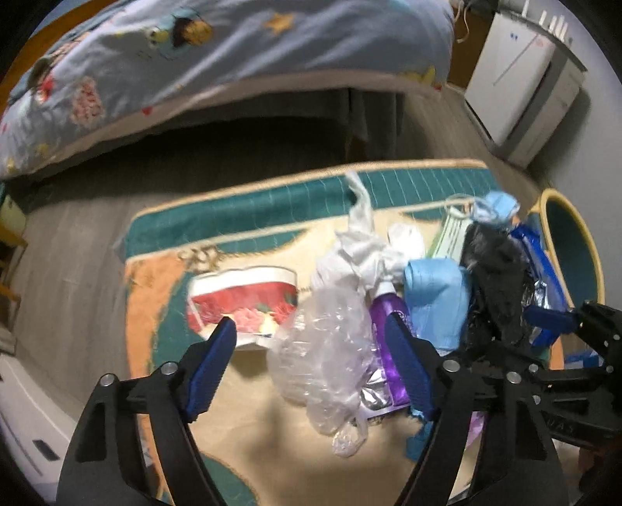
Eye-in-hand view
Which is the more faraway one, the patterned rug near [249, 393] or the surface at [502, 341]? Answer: patterned rug near [249, 393]
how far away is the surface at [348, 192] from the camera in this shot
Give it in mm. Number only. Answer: 248
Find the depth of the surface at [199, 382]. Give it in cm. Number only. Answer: 6.7
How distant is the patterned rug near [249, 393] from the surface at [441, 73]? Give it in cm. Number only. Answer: 47.4
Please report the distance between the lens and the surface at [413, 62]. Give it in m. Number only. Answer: 0.236
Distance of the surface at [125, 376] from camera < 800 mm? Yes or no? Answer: Yes.
